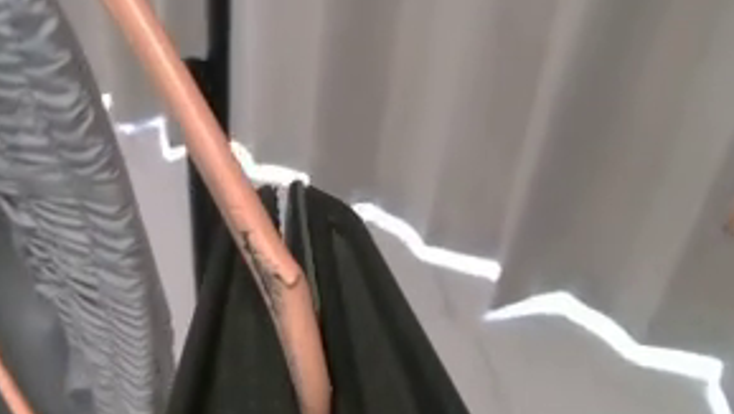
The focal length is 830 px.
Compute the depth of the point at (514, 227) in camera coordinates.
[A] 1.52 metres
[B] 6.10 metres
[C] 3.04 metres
A
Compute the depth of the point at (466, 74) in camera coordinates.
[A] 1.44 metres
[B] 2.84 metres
A
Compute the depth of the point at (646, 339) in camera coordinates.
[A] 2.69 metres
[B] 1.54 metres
B
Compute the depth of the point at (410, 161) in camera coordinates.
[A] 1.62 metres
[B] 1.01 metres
A
